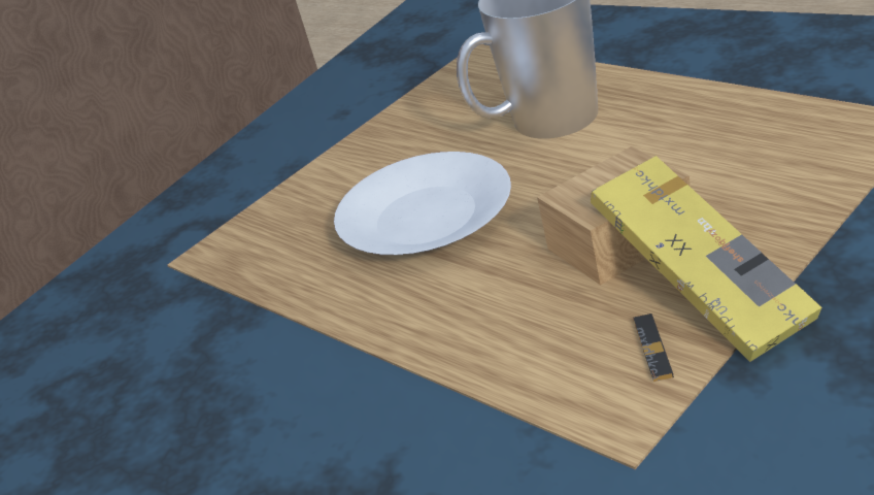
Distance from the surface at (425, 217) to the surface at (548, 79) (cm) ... 16.3
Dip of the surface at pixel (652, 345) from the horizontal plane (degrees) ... 0
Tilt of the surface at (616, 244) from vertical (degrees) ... 0
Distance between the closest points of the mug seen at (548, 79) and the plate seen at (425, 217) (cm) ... 4.1
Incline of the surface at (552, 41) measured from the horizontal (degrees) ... 86
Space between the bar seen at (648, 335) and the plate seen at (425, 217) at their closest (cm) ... 16.1
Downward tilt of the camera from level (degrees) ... 34
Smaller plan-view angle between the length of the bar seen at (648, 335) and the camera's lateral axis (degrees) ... 87
